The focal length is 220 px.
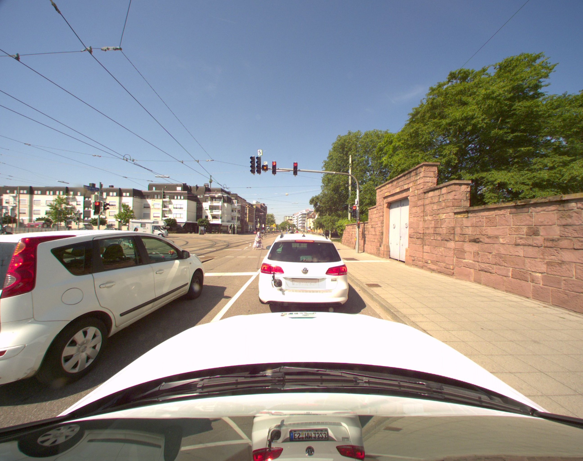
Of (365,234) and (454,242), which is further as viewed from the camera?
(365,234)

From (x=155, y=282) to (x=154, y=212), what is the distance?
240ft

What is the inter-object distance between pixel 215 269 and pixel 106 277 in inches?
234

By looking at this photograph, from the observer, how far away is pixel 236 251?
1544 cm

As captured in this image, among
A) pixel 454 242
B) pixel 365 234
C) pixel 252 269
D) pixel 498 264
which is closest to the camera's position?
pixel 498 264

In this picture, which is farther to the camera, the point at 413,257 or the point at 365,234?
the point at 365,234

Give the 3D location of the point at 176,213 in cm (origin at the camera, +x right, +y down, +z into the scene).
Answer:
(-3567, -462, 6515)

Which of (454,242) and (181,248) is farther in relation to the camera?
(454,242)

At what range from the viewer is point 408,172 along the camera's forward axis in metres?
9.02

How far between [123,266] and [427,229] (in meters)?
8.53

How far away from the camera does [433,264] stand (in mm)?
7386

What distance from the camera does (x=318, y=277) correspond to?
145 inches

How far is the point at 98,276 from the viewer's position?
253 cm

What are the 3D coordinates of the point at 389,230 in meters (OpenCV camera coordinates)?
(4.95, 0.08, 11.55)

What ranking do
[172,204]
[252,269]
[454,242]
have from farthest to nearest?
[172,204], [252,269], [454,242]

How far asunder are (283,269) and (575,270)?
488 cm

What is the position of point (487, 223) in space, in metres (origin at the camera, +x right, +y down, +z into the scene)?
(4.72, -0.13, 5.37)

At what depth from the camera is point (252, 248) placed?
1826 cm

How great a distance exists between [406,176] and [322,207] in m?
20.5

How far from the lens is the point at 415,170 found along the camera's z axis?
8.56 m

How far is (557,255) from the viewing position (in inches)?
154

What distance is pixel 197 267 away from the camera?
4.90 metres

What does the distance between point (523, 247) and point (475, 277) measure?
1.47m
